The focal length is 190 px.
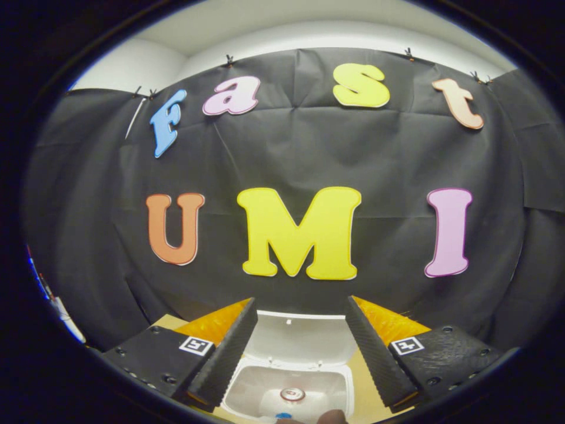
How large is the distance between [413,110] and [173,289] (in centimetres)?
114.7

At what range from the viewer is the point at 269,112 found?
1.863 ft

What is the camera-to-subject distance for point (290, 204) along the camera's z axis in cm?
52.2

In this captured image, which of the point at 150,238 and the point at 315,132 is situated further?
the point at 150,238

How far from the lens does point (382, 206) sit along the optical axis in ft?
1.51

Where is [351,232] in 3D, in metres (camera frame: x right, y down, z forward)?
(0.181, 0.059, 0.480)

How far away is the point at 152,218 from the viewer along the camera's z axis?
24.81 inches

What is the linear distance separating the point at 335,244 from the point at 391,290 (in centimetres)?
23.6

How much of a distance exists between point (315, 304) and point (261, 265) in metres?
0.21

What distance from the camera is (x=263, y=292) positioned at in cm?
54.5

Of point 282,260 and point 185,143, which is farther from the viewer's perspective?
point 185,143

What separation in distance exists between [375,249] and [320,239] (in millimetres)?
154

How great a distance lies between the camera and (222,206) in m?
0.58

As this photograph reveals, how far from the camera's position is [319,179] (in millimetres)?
510

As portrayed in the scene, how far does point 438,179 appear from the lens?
0.41 meters

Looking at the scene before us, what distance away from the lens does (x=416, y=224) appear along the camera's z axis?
16.90 inches

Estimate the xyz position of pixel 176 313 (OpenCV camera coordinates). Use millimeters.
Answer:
(-492, 493, 652)

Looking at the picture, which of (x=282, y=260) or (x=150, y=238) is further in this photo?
(x=150, y=238)

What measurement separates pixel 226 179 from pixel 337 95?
47.5 centimetres

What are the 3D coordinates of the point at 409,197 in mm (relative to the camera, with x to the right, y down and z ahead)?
(341, -54, 440)

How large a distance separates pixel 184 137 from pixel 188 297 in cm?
69.4
